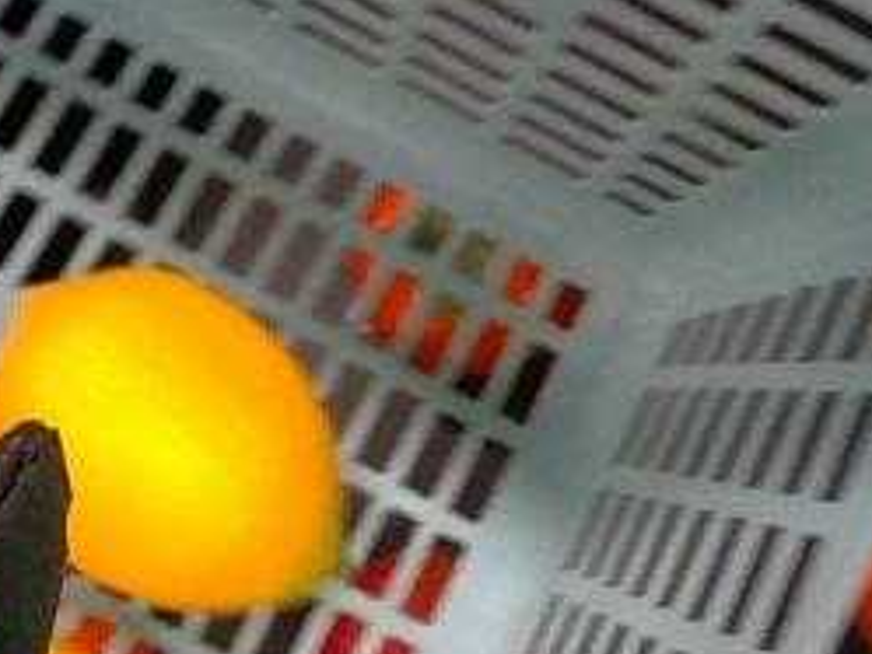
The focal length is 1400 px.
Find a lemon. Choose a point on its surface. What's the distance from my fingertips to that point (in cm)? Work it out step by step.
Where the fingertips would meet: pixel (617, 479), depth ~ 10.0 cm
Lemon: pixel (194, 421), depth ~ 30.8 cm
Forward = object depth - fingertip depth = 30.8 - 10.0 = 20.8 cm
Right of the fingertips ~ -7.7 cm
Down from the fingertips ~ 3.4 cm
Straight-line distance = sqrt(forward**2 + right**2 + down**2) = sqrt(20.8**2 + (-7.7)**2 + 3.4**2) = 22.4 cm
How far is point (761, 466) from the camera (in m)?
0.288
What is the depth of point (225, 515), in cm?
30.7
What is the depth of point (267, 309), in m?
0.368
